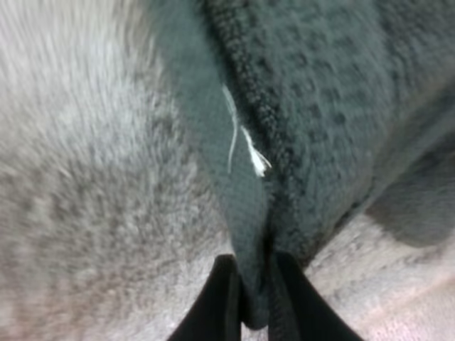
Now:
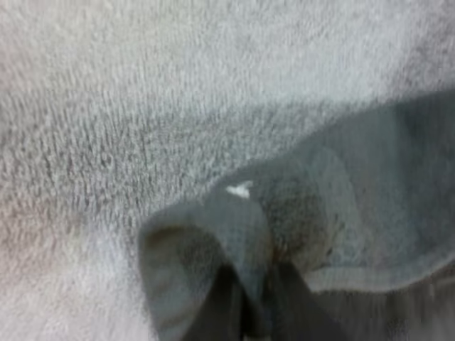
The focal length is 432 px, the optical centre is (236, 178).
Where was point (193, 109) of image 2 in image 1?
out of view
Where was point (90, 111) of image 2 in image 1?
out of view
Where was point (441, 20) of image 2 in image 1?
out of view
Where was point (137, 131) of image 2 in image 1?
out of view
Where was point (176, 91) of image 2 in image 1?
out of view
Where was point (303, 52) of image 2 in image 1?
out of view
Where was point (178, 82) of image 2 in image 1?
out of view
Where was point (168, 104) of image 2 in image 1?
out of view
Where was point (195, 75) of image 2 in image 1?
out of view
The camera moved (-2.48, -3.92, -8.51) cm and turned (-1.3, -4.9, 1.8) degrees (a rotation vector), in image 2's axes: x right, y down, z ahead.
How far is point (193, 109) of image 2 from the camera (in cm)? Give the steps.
In image 1: out of view, so can't triangulate
Estimated depth ≈ 19.0 cm
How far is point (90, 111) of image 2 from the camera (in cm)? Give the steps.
In image 1: out of view, so can't triangulate
Estimated depth ≈ 17.4 cm
